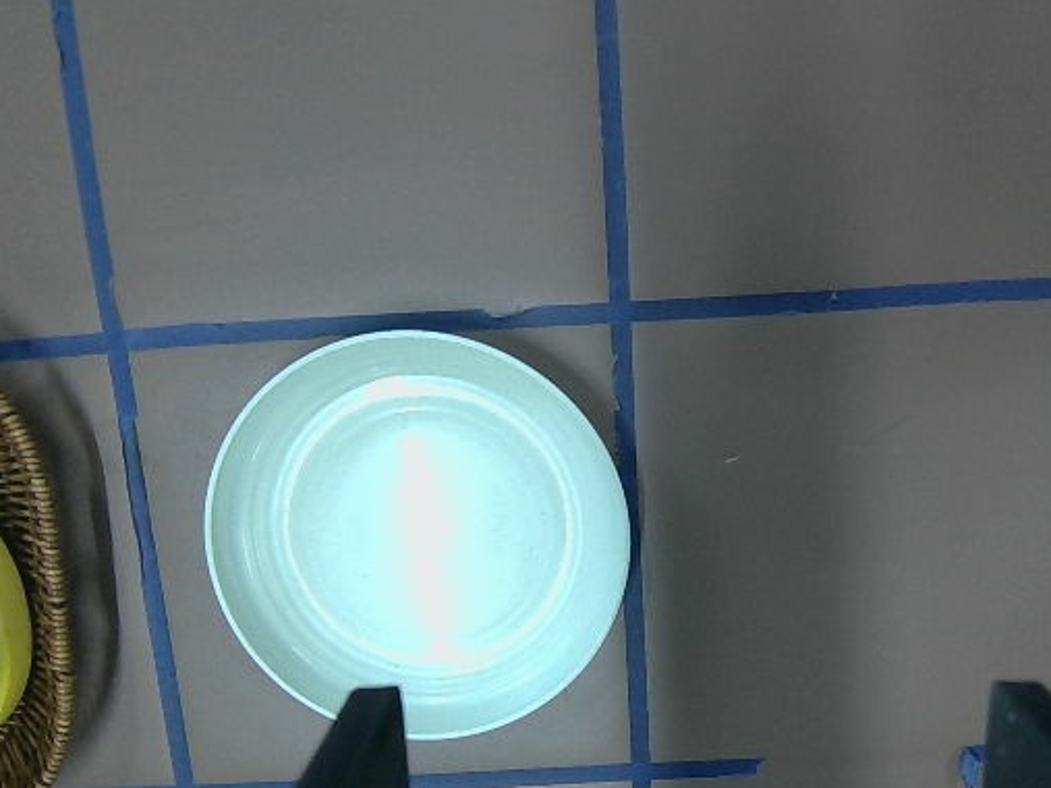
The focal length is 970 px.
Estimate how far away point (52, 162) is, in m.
0.439
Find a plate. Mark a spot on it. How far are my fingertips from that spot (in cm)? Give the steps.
Where the fingertips would meet: pixel (693, 711), depth ≈ 15.9 cm
Plate: pixel (415, 521), depth ≈ 46.9 cm
Ahead = object depth - fingertip depth = 46.9 - 15.9 = 31.0 cm
Right of the fingertips ≈ -11.2 cm
Down from the fingertips ≈ -1.6 cm
Total distance = √(ahead² + right² + down²) = √(31.0² + (-11.2)² + (-1.6)²) = 33.0 cm
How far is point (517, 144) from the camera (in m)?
0.439
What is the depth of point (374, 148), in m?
0.438
